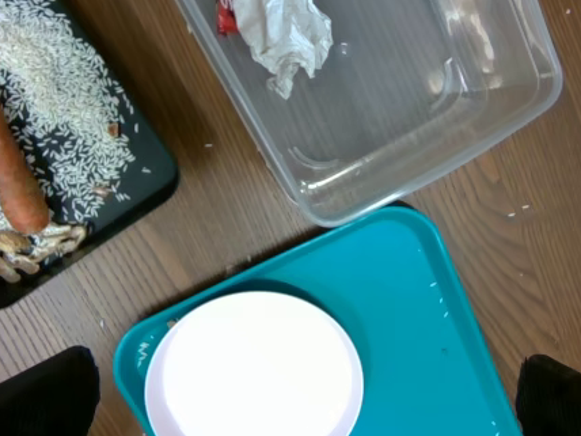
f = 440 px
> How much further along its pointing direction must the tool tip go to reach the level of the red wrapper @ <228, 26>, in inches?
Estimated 10.9 inches.
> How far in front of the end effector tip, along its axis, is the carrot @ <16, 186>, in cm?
It's 21.8 centimeters.
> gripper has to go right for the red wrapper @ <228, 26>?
no
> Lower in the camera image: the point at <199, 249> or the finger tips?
In the camera image, the finger tips appear lower than the point at <199, 249>.
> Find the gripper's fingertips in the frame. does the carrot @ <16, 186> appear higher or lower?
The carrot @ <16, 186> is higher in the frame.
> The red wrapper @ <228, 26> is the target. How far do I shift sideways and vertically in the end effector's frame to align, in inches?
It's 2.3 inches to the left and 2.2 inches up in the gripper's frame.
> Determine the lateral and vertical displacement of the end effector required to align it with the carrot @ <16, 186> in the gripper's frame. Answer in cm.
Aligning the claw with the carrot @ <16, 186> in the gripper's frame takes 20.9 centimeters to the left and 4.6 centimeters down.
